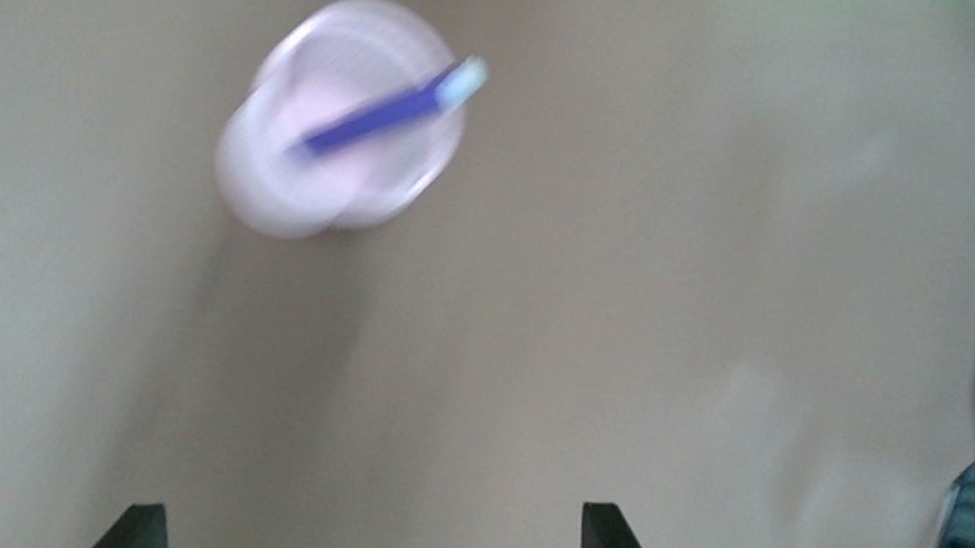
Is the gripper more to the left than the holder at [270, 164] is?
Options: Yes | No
No
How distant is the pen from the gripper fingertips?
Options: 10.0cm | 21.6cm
21.6cm
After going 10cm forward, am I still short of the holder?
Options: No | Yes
Yes
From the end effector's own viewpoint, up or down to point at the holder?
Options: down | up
up
